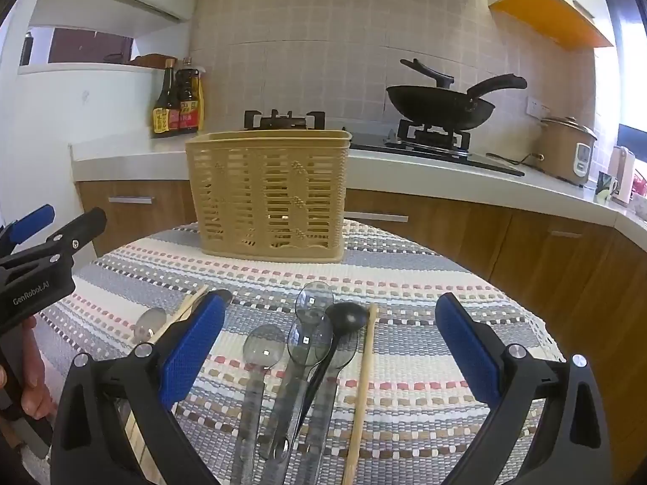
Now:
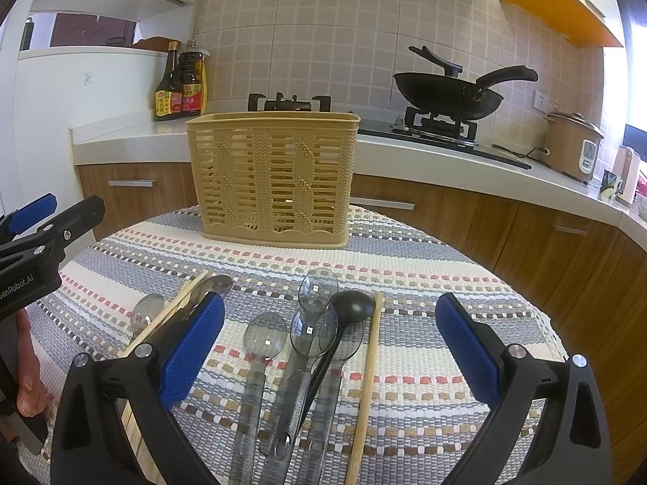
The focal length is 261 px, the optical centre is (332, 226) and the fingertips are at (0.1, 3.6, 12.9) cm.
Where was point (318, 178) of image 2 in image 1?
[312, 195]
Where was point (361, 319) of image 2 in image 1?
[356, 329]
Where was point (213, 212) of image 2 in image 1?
[211, 229]
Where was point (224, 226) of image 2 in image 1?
[223, 243]
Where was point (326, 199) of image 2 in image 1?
[321, 215]
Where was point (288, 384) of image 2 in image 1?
[286, 392]
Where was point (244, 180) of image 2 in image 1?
[241, 198]
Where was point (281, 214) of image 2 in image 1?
[277, 230]
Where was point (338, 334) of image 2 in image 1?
[333, 343]
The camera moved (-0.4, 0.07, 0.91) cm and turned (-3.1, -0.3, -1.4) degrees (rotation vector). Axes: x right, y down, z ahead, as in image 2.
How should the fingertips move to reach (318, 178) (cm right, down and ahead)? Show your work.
Same point in image 1: (312, 195)
Lens distortion: small
Corrected for the turn = (312, 195) rotated by (3.1, 0.3, 1.4) degrees = (314, 180)
Disparity in x = 314 − 318 = -4 px, too small to triangulate
Depth by eye ≈ 23.3 cm
Right of the camera = (x − centre x) × depth ÷ focal length = (318 − 332) × 23.3 ÷ 261 = -1.2 cm
Down from the camera = (y − centre y) × depth ÷ focal length = (178 − 226) × 23.3 ÷ 261 = -4.3 cm
Offset = (right, down, depth) − fingertips = (-1.2, -4.3, 23.3) − (0.1, 3.6, 12.9) = (-1.3, -7.9, 10.4) cm
Would closing now pinch that exact spot? no
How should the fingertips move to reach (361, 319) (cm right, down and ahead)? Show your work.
Same point in image 1: (356, 329)
Lens distortion: small
Corrected for the turn = (356, 329) rotated by (3.1, 0.3, 1.4) degrees = (355, 314)
Disparity in x = 355 − 361 = -6 px, too small to triangulate
Depth by eye ≈ 17.9 cm
Right of the camera ≈ 2.2 cm
Down from the camera ≈ 6.7 cm
Offset = (right, down, depth) − fingertips = (2.2, 6.7, 17.9) − (0.1, 3.6, 12.9) = (2.1, 3.1, 5.0) cm
Would closing now pinch that exact spot? no
